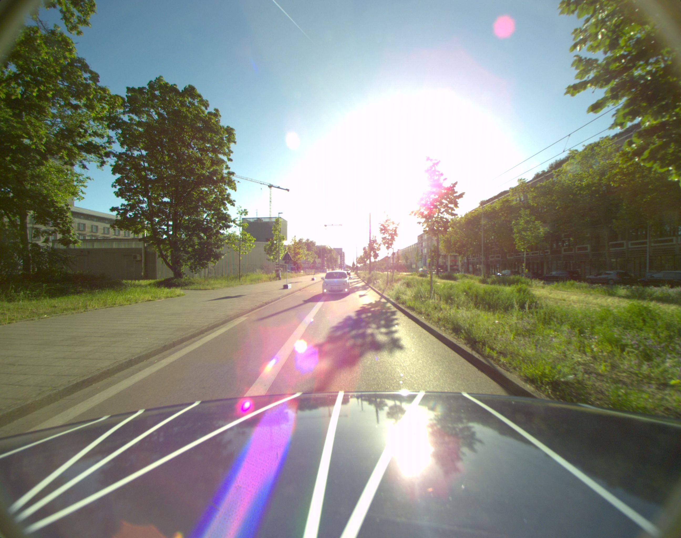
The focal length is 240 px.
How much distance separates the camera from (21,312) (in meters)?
7.87

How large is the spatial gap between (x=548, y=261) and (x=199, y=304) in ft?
165

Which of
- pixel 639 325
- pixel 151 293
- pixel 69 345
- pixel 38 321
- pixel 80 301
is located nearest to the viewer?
pixel 639 325

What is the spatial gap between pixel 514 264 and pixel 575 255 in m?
23.1

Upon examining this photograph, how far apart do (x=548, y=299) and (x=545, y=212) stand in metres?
37.6

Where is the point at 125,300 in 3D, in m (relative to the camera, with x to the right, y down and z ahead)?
(-9.08, 1.21, 10.03)

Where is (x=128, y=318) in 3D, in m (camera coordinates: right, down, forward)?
(-6.76, 1.49, 7.57)

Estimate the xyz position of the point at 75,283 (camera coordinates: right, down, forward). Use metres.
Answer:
(-15.08, 0.67, 13.52)

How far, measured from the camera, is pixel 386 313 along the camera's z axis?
28.4ft

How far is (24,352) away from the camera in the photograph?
4.60 metres

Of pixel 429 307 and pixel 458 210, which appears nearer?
pixel 429 307

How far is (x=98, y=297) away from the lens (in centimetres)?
1109

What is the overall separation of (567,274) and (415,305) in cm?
3569

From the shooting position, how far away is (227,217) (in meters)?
21.0

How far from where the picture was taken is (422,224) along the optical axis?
9.59m

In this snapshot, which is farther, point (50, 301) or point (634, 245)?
point (634, 245)

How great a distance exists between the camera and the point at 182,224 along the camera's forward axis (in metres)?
18.9

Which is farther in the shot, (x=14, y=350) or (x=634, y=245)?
(x=634, y=245)

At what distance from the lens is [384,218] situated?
1977cm

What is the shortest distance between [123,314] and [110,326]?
78.3 inches

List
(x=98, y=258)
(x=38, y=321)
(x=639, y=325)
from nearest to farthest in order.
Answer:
1. (x=639, y=325)
2. (x=38, y=321)
3. (x=98, y=258)

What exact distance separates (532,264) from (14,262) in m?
74.9

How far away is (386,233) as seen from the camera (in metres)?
19.6
